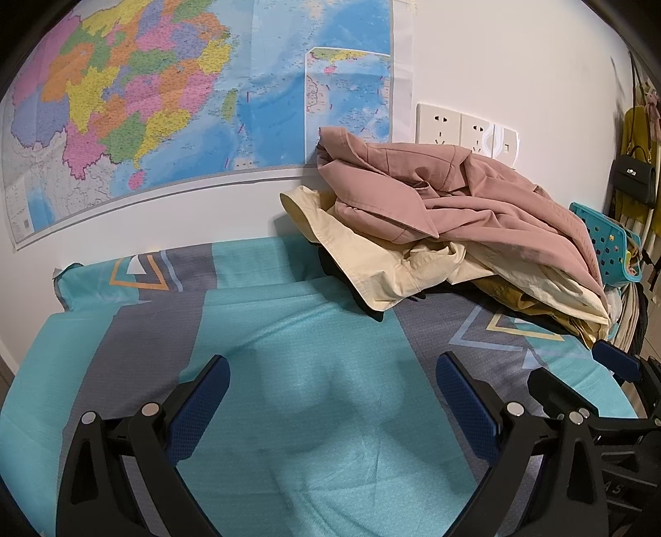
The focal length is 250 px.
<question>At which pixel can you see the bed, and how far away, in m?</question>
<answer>(124, 343), 0.259 m</answer>
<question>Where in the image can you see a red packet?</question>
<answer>I don't see any red packet in this image.</answer>
